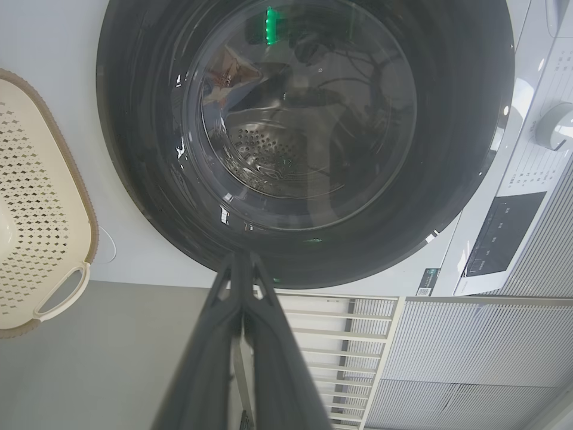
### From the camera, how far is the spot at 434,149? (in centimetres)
34.1 centimeters

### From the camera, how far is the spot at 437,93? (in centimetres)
32.1 centimeters

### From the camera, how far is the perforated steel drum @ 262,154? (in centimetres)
39.4 centimeters

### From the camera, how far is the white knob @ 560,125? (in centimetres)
32.8 centimeters

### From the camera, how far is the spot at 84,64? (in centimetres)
30.8 centimeters

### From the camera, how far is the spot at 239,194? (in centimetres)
42.7 centimeters

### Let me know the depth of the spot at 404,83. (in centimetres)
32.8 centimeters

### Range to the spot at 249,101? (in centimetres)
35.7 centimeters

